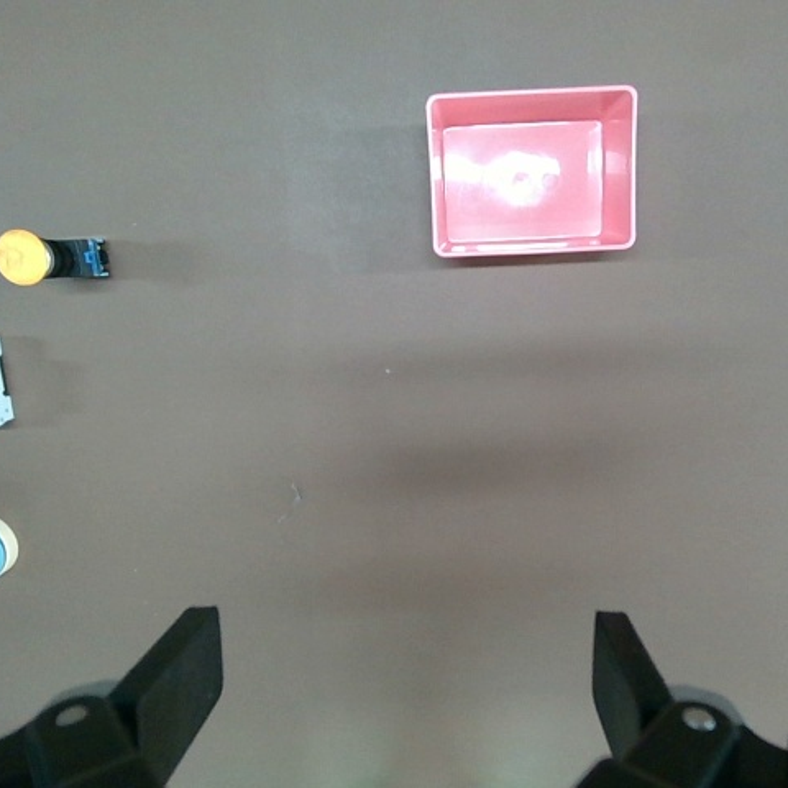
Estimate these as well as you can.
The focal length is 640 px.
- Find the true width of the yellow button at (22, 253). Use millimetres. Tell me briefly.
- 40 mm or so.
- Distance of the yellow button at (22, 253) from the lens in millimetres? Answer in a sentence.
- The camera is 444 mm from the yellow button at (22, 253).
